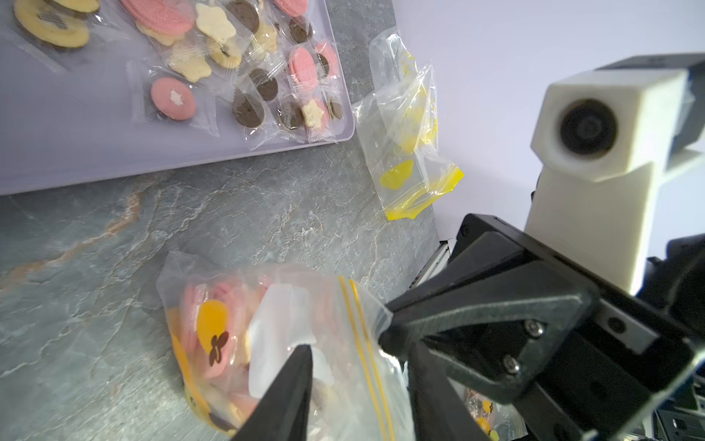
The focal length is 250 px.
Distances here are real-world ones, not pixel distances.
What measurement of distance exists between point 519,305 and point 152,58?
0.286 m

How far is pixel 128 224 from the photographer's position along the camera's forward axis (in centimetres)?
18.0

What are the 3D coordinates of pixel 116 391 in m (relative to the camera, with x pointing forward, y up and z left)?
(0.167, -0.110, 0.162)

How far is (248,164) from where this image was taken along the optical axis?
259 millimetres

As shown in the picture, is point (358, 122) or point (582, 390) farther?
point (358, 122)

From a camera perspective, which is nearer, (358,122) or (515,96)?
(358,122)

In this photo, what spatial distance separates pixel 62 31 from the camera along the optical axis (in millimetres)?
154

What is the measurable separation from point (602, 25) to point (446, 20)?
0.293 metres

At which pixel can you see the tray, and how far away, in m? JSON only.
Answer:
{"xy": [76, 145], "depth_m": 0.161}

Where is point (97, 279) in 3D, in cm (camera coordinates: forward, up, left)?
(16.5, -3.9, 17.2)

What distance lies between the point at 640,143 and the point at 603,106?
1.4 cm

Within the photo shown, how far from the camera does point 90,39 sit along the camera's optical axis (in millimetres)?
170

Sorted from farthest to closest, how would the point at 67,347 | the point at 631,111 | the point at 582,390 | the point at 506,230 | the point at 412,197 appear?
the point at 412,197
the point at 67,347
the point at 506,230
the point at 582,390
the point at 631,111

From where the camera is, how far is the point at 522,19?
520 millimetres

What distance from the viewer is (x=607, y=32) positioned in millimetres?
467

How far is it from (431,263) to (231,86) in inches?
21.34

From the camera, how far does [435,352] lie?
0.336 feet

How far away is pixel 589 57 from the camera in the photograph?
19.18 inches
